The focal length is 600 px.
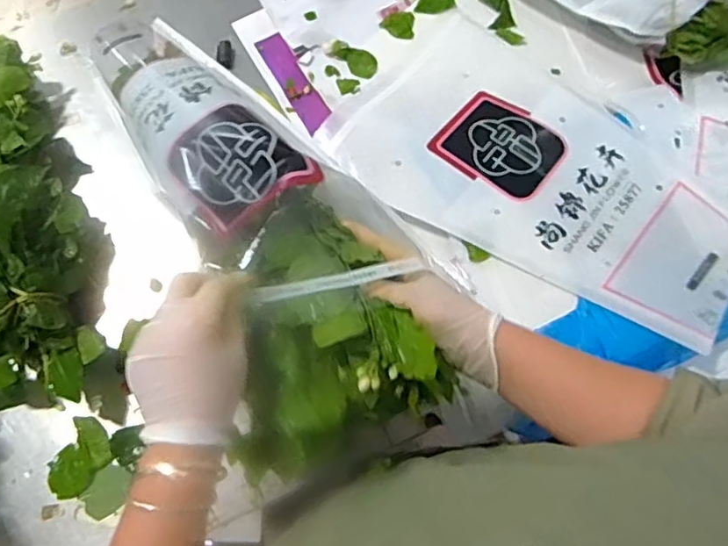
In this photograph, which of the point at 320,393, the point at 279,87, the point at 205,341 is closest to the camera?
the point at 205,341

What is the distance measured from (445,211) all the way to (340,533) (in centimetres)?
42.0

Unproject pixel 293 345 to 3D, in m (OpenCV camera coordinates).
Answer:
(-0.056, 0.056, 0.466)

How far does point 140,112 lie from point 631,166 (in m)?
0.536

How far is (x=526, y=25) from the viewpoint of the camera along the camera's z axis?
79.1 centimetres

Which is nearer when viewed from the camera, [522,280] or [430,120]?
[522,280]

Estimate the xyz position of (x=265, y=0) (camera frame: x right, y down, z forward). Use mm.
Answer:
(-132, -364, 771)

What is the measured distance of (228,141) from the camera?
51.5 cm

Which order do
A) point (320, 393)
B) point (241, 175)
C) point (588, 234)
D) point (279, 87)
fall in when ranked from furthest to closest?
1. point (279, 87)
2. point (588, 234)
3. point (241, 175)
4. point (320, 393)

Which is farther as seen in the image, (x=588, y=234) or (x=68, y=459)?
(x=588, y=234)

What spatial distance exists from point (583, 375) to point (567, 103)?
41.2 cm

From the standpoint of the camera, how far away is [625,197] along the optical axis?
691 mm

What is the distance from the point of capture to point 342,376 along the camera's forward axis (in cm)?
45.7

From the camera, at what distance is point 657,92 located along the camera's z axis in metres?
0.741

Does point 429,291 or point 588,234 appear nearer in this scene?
point 429,291

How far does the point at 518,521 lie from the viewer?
254 millimetres

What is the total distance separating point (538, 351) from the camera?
1.537 feet

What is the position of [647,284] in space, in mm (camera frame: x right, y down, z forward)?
(293, 11, 658)

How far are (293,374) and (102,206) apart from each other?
15.56 inches

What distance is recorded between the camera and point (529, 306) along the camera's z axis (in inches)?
25.84

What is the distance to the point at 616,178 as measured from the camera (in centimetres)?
69.7

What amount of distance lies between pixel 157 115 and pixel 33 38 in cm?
36.4

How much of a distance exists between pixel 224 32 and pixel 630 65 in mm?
522
